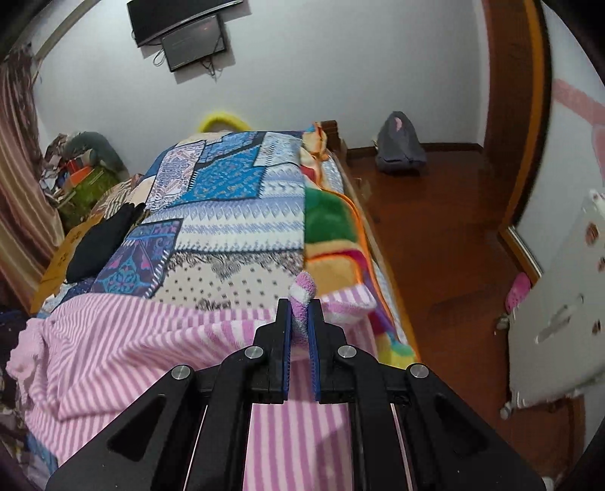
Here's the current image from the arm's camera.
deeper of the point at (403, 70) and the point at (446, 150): point at (446, 150)
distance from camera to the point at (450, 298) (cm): 73.3
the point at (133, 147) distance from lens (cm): 134.4
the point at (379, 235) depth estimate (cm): 101.6
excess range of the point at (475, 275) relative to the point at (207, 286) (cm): 43.4
